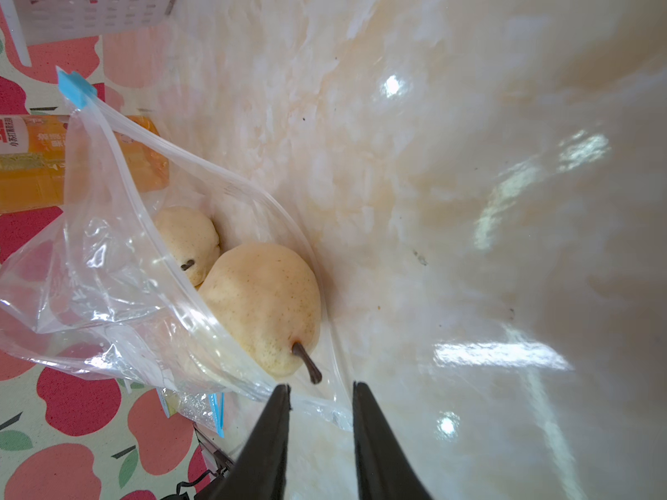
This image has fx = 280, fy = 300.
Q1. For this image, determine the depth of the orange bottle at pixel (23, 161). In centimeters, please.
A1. Roughly 25.4 centimeters.

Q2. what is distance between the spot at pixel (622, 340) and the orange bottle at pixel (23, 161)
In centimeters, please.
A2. Roughly 43.3 centimeters.

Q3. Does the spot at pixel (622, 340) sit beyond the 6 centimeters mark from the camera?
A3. Yes.

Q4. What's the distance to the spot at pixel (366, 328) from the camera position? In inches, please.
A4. Roughly 6.2 inches.

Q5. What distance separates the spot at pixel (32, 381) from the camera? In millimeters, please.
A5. Roughly 567 millimeters.

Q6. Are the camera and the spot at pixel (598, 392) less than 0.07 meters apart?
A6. No.

